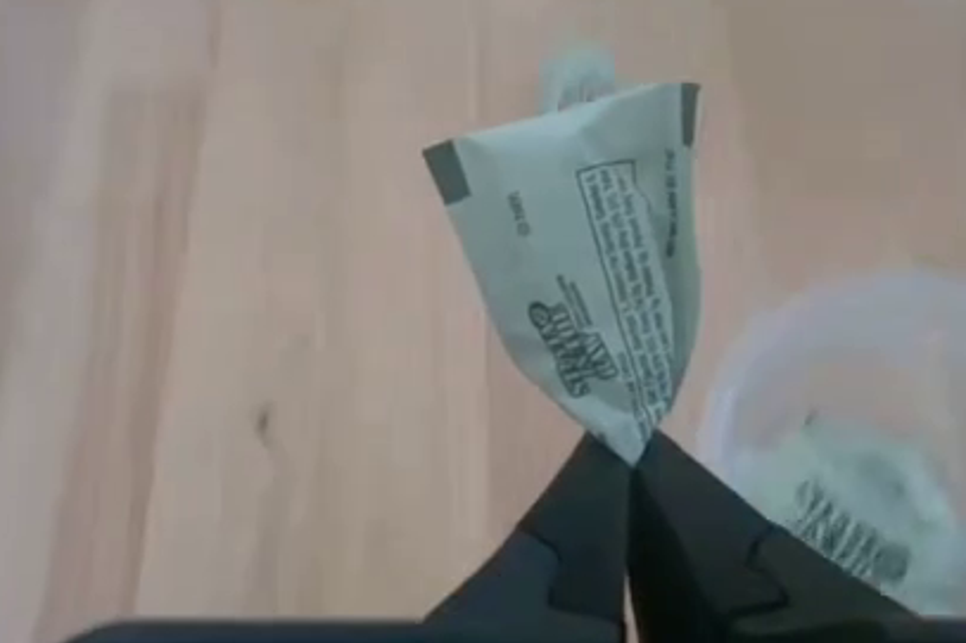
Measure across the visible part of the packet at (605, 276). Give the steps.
Physical size: about 4.0 cm
Edge pixels: (558, 113), (650, 432)
Size in pixels = sqrt((650 - 558)^2 + (432 - 113)^2) = 332 px
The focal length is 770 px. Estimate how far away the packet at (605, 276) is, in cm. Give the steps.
Distance from the camera = focal length * physical size / size in pixels = 770 * 4.0 / 332 = 9.3 cm
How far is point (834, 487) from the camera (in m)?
0.21
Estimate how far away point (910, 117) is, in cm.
27.4
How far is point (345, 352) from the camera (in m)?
0.22
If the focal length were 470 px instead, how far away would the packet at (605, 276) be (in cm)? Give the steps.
Distance from the camera = focal length * physical size / size in pixels = 470 * 4.0 / 332 = 5.7 cm
